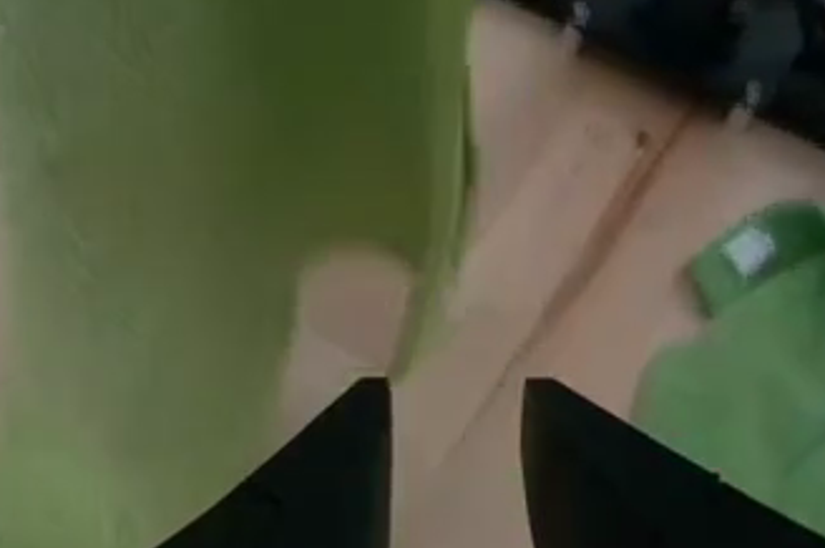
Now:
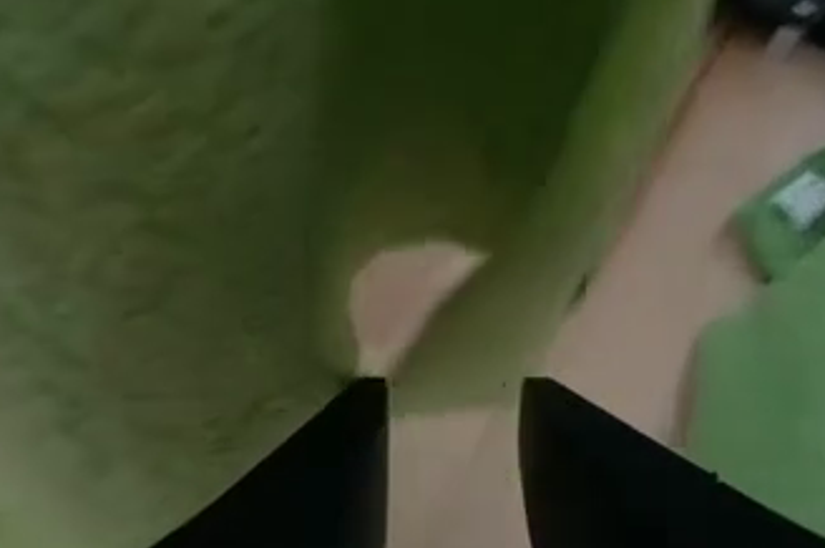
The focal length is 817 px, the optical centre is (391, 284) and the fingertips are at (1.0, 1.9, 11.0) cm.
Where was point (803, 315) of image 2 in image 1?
[740, 346]
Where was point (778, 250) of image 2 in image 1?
[723, 292]
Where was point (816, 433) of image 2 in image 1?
[740, 442]
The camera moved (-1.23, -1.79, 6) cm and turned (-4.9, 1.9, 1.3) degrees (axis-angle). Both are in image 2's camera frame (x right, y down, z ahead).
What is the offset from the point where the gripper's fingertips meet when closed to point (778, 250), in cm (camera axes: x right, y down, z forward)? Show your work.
In image 1: (723, 292)
Lens distortion: small
With the camera's turn undone = (723, 292) rotated by (4.9, -1.9, -1.3) degrees = (692, 215)
Parallax in x = 692 - 778 = -86 px
Pixels from centre = 692 - 391 = 301 px
Depth = (focal length · move right - pixels from centre · move ahead) / parallax = (817 · (-1.23) - 301 · 6) / (-86) = (-1004.91 - 1806) / (-86) = -2810.91 / (-86) = 32.7 cm
Right of the camera = (x - centre x) · depth / focal length = (778 - 391) · 32.7 / 817 = 15.5 cm
Down from the camera = (y - centre y) · depth / focal length = (250 - 284) · 32.7 / 817 = -1.4 cm
Offset = (right, down, depth) - fingertips = (15.5, -1.4, 32.7) - (1.0, 1.9, 11.0) = (14.5, -3.3, 21.7) cm
Would the fingertips close on that exact spot? no
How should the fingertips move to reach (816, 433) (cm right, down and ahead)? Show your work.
In image 1: (740, 442)
Lens distortion: small
With the camera's turn undone = (740, 442) rotated by (4.9, -1.9, -1.3) degrees = (707, 361)
Parallax in x = 707 - 816 = -109 px
Pixels from centre = 707 - 391 = 316 px
Depth = (focal length · move right - pixels from centre · move ahead) / parallax = (817 · (-1.23) - 316 · 6) / (-109) = (-1004.91 - 1896) / (-109) = -2900.91 / (-109) = 26.6 cm
Right of the camera ≈ 14.0 cm
Down from the camera ≈ 4.9 cm
Offset = (right, down, depth) - fingertips = (14.0, 4.9, 26.6) - (1.0, 1.9, 11.0) = (13.0, 3.0, 15.6) cm
Would the fingertips close on that exact spot? no
